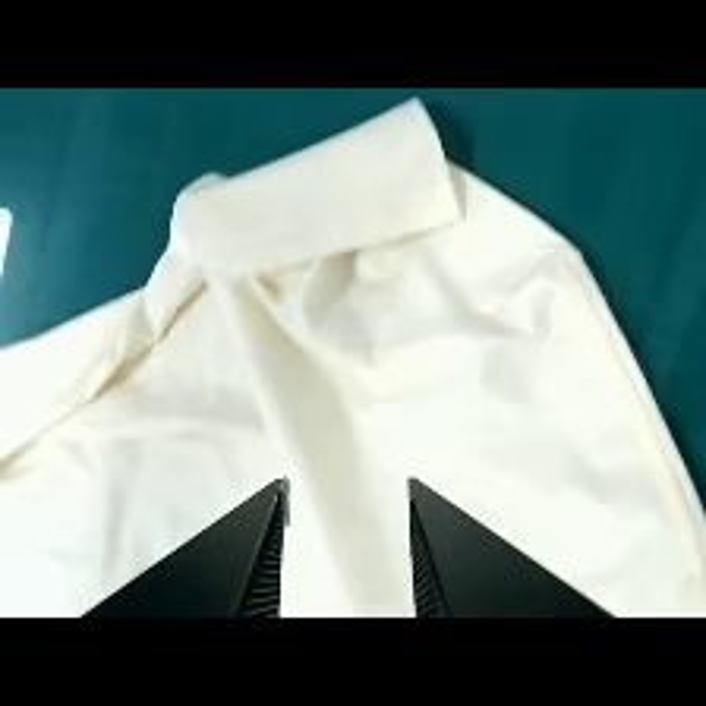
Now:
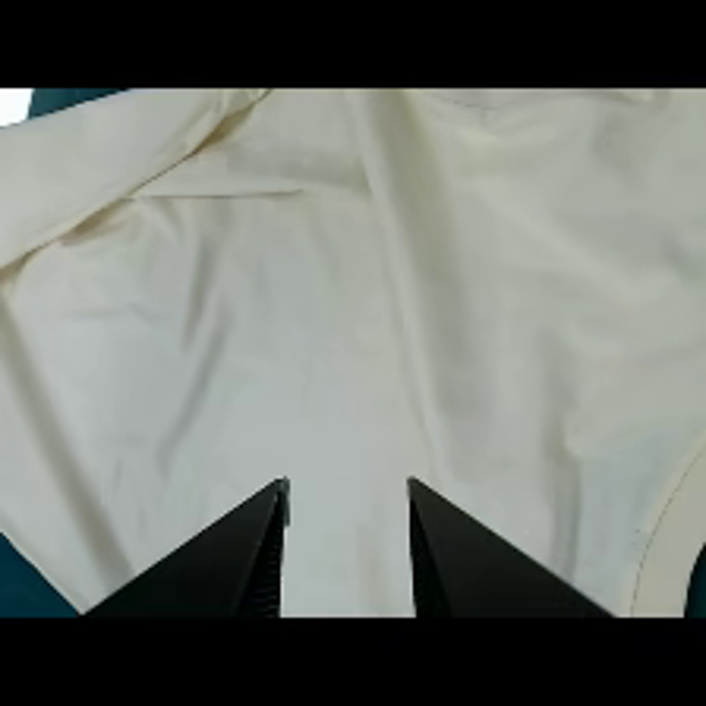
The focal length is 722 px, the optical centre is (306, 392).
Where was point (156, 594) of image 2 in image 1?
on the gripper
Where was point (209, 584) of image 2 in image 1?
on the gripper
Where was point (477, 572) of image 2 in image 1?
on the gripper
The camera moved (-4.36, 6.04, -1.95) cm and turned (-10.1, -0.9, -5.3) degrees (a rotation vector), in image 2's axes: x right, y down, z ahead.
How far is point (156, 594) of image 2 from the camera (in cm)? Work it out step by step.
Match in image 1: it moves with the camera, so can't triangulate
Estimated depth ≈ 11.0 cm
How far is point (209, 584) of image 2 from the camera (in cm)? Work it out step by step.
Match in image 1: it moves with the camera, so can't triangulate
Estimated depth ≈ 11.3 cm
